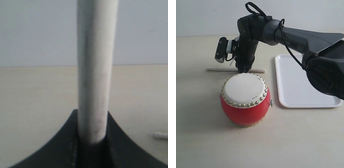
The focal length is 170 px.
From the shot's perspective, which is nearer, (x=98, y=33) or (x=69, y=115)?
(x=98, y=33)

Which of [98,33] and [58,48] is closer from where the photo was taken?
[98,33]

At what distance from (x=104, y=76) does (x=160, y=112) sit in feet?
1.415

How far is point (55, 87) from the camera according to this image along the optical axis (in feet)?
1.789

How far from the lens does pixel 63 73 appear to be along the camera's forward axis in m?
0.585

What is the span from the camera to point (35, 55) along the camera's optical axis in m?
0.584

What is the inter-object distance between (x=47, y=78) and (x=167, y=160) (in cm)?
40.6

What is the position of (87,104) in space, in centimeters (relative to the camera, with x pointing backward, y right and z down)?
(-7.2, 0.1, 0.8)

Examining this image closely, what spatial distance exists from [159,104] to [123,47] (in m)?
0.200

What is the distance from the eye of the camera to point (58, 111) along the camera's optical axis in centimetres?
48.1

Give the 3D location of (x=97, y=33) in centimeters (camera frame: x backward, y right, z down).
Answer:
(-5.7, 0.4, -1.7)

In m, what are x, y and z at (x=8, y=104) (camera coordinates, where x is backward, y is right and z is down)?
(-0.517, -0.220, 0.058)

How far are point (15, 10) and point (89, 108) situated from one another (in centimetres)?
48.6

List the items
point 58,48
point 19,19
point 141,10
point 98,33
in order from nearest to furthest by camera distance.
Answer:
point 98,33, point 141,10, point 19,19, point 58,48

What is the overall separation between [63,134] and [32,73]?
54.7 centimetres

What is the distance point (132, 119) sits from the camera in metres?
0.440

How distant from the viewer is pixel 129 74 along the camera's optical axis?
55.2cm

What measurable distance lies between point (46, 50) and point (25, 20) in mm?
111

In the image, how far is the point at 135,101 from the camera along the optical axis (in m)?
0.478

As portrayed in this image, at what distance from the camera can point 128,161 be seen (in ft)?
0.206

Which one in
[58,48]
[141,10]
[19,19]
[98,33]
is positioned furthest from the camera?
[58,48]

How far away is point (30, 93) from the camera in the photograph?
0.538 meters

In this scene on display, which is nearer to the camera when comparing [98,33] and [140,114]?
[98,33]
